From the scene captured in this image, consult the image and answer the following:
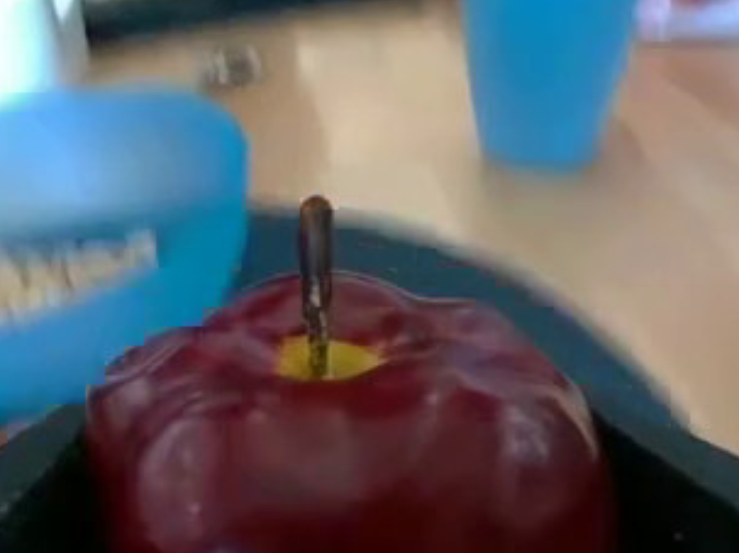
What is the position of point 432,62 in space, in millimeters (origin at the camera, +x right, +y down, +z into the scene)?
(37, -134, 517)

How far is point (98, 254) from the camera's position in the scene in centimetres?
33.5

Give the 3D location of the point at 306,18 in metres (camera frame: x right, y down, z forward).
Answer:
(-0.050, -0.194, 0.607)

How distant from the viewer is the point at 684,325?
0.988ft

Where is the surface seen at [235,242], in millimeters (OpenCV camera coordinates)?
(-47, -12, 273)

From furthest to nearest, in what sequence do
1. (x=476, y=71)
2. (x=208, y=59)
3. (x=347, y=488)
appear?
(x=208, y=59) > (x=476, y=71) > (x=347, y=488)

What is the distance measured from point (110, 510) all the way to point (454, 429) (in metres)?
0.037

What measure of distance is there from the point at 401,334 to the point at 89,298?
150mm

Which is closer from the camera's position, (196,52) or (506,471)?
(506,471)

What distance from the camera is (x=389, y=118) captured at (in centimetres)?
45.8

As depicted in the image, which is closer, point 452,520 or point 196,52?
point 452,520

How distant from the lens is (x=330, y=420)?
0.079 m

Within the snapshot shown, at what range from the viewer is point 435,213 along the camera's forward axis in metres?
0.373

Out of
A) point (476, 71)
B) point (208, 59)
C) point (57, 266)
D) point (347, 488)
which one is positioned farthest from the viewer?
point (208, 59)

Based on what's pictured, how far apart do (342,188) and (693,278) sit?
0.526ft

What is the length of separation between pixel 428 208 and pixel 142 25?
346 mm

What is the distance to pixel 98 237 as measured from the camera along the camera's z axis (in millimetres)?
351

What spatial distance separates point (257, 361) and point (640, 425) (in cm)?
4.6

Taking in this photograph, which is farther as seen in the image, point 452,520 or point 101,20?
point 101,20

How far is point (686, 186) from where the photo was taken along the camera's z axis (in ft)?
1.237

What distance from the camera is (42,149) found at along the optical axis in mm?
348

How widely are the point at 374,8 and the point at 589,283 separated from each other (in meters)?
0.362

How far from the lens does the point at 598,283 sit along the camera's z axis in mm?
324
